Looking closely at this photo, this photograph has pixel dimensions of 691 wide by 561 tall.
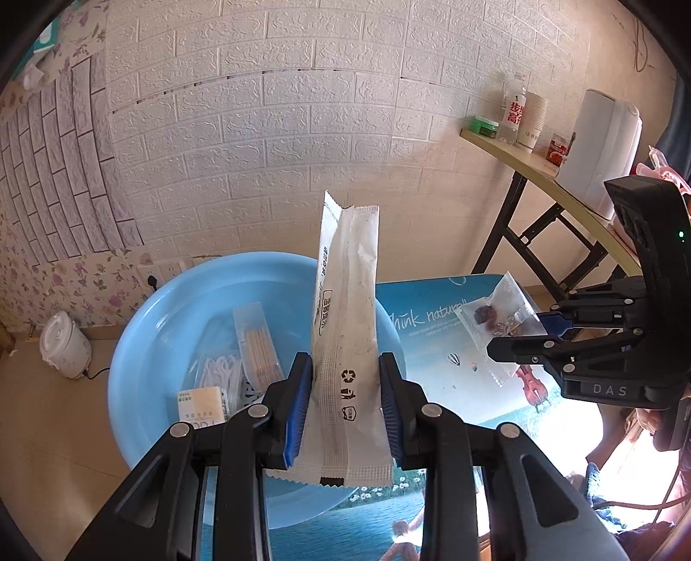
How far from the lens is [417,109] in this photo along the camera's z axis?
1.651ft

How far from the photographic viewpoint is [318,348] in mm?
119

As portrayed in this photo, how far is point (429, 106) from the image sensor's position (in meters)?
0.498

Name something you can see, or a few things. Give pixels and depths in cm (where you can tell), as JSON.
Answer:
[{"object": "long white sachet", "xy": [348, 328], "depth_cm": 12.6}, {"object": "toothpick packet", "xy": [255, 341], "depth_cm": 23.4}, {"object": "side table", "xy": [541, 170], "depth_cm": 38.8}, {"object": "small rice cooker", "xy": [65, 345]}, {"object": "light blue basin", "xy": [143, 345], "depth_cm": 19.4}, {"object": "small white box", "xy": [201, 404], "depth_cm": 19.3}]

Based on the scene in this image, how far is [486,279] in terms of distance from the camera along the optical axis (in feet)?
1.396

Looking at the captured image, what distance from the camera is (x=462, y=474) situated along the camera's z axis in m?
0.048

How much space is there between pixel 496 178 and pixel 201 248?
0.900m

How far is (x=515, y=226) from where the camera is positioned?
32.37 inches

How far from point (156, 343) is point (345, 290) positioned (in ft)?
0.673

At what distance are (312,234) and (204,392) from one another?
57.3 cm

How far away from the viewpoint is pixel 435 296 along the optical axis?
0.385 metres

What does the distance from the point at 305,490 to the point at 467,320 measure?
0.162m

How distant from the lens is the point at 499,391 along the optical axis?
0.893ft

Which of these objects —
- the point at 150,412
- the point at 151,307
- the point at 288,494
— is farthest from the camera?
the point at 151,307

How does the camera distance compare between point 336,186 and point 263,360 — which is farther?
point 336,186

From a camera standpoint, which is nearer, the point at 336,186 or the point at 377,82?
the point at 377,82

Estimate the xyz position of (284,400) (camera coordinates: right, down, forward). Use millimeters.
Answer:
(-21, 37, 83)

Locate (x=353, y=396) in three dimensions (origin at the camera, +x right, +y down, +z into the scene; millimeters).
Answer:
(3, 43, 104)
